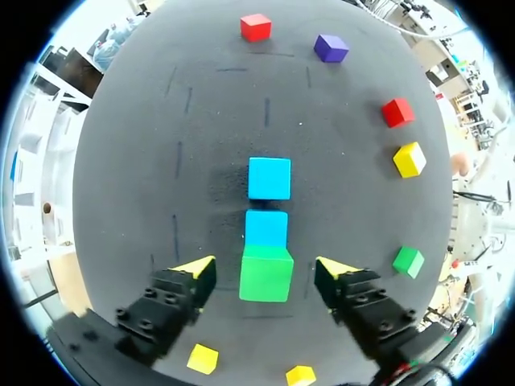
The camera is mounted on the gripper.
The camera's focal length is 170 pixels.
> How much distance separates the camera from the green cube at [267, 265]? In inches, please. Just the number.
3.6
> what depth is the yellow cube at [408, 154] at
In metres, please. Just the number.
0.135
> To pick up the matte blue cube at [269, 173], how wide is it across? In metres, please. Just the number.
0.030
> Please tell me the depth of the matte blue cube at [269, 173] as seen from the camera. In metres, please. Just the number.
0.121
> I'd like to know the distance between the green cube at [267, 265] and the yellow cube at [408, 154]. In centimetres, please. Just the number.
18.6
